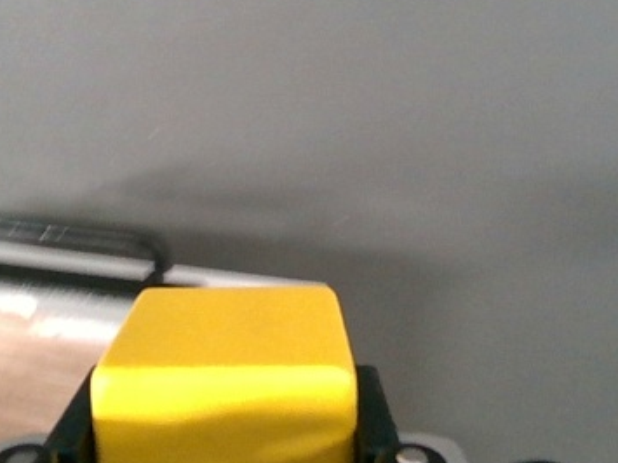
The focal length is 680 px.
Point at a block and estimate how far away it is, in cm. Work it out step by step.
Position in the image: (221, 387)
Opposite edges: (96, 436), (352, 436)
Apparent size = 352 − 96 = 256 px
Physical size ≈ 4.7 cm
Distance = focal length × physical size / apparent size = 680 × 4.7 / 256 = 12.5 cm
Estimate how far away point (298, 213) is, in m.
0.49
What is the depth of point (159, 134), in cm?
49.3
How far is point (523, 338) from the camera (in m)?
0.49
